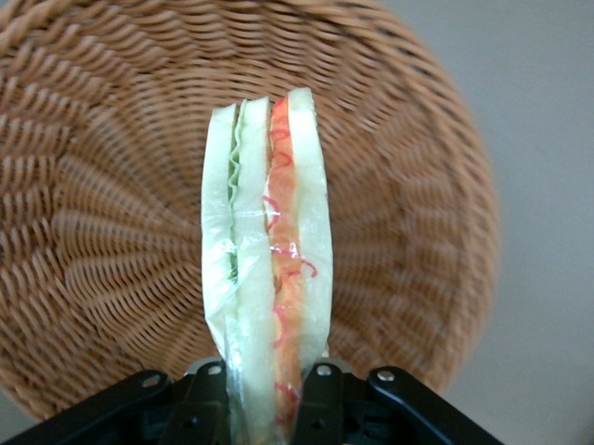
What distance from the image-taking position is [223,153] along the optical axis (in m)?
0.135

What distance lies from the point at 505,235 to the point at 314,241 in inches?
6.90

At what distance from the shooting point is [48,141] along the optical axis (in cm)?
20.3

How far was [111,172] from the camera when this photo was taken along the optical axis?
0.212 meters

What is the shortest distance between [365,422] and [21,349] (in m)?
0.215

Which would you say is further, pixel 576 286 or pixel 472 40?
pixel 576 286

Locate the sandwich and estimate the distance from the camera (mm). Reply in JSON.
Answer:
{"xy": [267, 250], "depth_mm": 122}

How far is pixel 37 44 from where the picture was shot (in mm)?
166

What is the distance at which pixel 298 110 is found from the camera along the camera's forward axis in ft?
0.458

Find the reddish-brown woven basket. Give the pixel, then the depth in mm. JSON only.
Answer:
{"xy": [102, 233], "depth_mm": 222}

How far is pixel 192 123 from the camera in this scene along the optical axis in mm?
210

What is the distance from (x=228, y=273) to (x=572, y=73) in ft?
0.769

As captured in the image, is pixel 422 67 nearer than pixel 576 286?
Yes

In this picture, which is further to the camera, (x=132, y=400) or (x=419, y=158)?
(x=419, y=158)

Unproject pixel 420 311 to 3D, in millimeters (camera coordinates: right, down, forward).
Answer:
(73, 51, 215)

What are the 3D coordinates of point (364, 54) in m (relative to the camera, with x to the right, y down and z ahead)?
(0.030, -0.079, 0.164)

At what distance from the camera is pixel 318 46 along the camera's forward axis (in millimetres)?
174

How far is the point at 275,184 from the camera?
0.128 meters

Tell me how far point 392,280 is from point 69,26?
0.220 m
